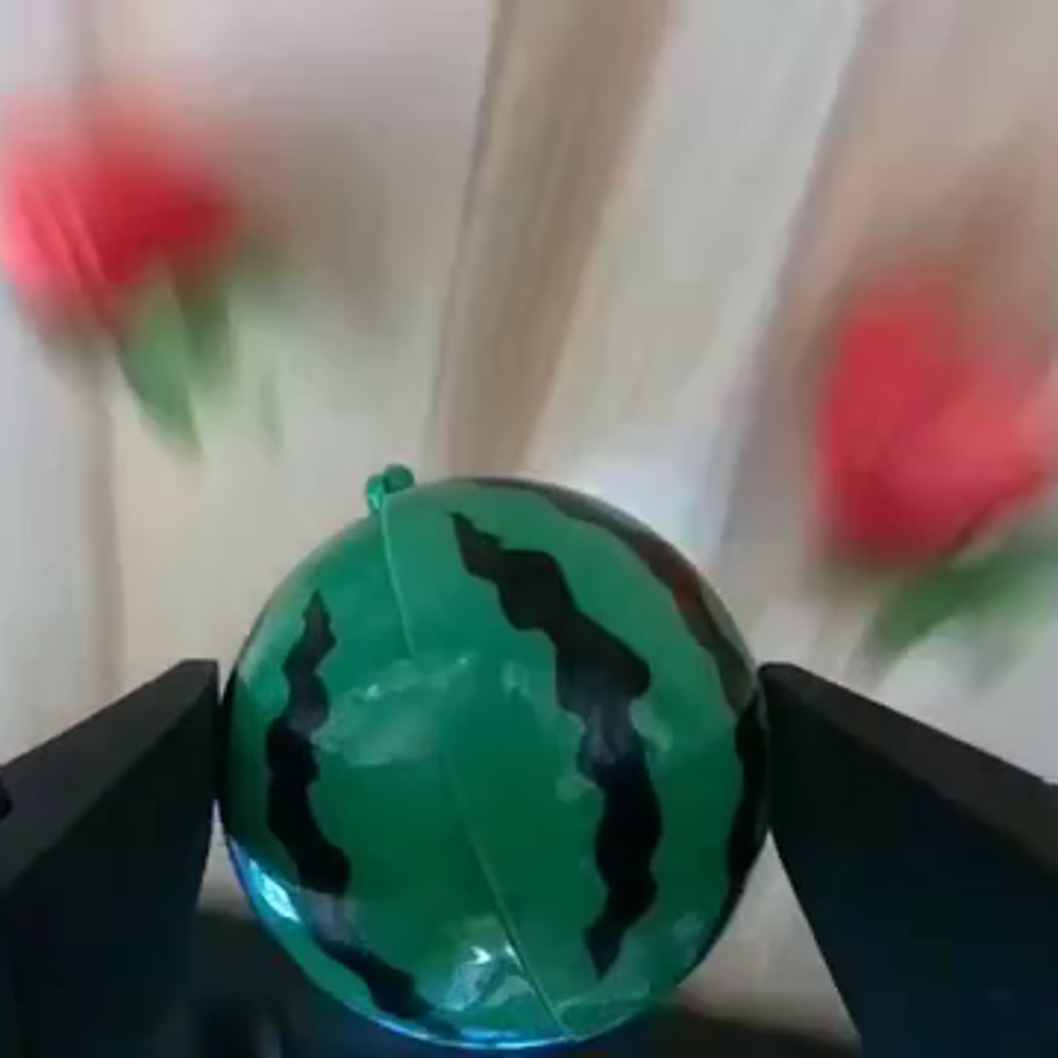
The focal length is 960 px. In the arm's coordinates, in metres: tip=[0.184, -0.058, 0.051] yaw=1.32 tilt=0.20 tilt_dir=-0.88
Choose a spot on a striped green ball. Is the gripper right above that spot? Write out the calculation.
Striped green ball: at (486, 753)
Where the gripper would land: (487, 703)
Gap right in the picture ≈ 0.000 m
Gap up in the picture ≈ 0.015 m, ignoring height (the point only appears below the landing spot because of the viewpoint)
Picture right, in the arm's axes = (cos(yaw), sin(yaw)) = (cos(1.32), sin(1.32)) = (0.248, 0.969)
Picture up, in the arm's axes = (-sin(yaw), cos(yaw)) = (-0.969, 0.248)
Move = gap right · picture right + gap up · picture up = 0.000 · (0.248, 0.969) + 0.015 · (-0.969, 0.248) = (-0.015, 0.004) m
Goal = tip + move = (0.184, -0.058) + (-0.015, 0.004) = (0.169, -0.054) m
Distance to move = √((-0.015)² + 0.004²) = 0.016 m
Lined up (within 0.02 m)? 0.016 < 0.02, so yes
